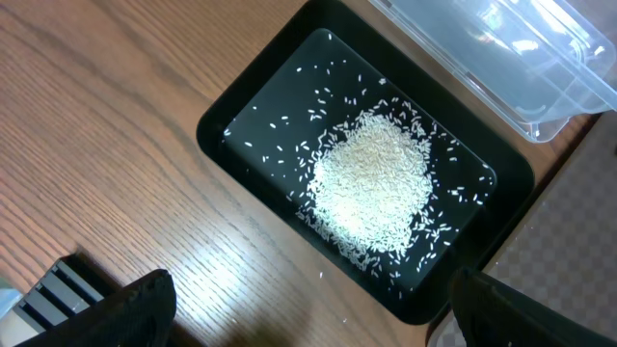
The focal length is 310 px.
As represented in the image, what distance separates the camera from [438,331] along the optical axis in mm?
306

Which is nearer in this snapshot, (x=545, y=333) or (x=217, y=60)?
(x=545, y=333)

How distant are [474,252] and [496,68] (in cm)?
17.7

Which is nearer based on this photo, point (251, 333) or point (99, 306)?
point (99, 306)

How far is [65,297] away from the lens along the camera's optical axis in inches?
10.87

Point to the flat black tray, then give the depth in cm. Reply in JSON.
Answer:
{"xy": [231, 115], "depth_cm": 30.7}

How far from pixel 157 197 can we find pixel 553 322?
31.5 cm

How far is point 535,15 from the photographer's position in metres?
0.334

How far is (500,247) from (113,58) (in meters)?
0.436

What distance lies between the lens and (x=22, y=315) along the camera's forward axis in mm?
276

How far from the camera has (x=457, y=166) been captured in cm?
31.9

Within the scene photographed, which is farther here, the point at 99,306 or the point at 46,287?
the point at 46,287

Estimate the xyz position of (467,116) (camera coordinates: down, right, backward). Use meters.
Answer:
(-0.055, 0.147, -0.293)

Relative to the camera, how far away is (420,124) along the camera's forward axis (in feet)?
1.053

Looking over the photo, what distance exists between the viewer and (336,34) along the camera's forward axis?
322 millimetres

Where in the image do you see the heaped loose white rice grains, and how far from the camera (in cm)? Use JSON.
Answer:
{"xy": [371, 188], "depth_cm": 31.3}

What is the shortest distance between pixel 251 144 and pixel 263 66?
0.075m

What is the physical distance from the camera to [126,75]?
313 mm

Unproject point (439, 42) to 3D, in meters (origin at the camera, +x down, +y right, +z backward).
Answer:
(-0.135, 0.132, -0.320)
